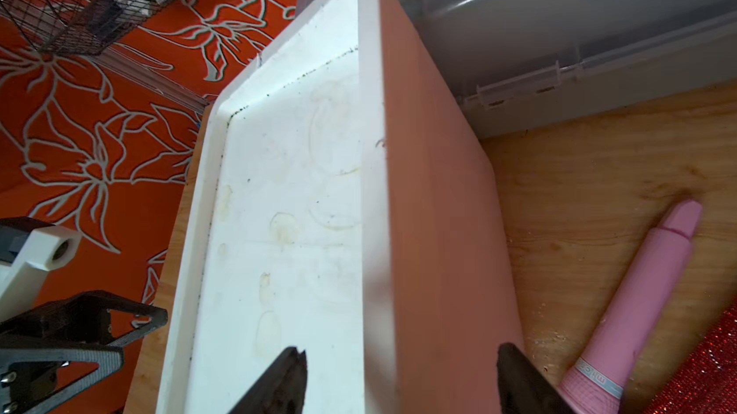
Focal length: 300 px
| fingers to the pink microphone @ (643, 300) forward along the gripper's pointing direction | 12.9 centimetres. |
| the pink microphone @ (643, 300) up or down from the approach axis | Down. |
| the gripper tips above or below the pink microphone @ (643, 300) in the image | Below. |
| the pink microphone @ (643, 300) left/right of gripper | Right. |
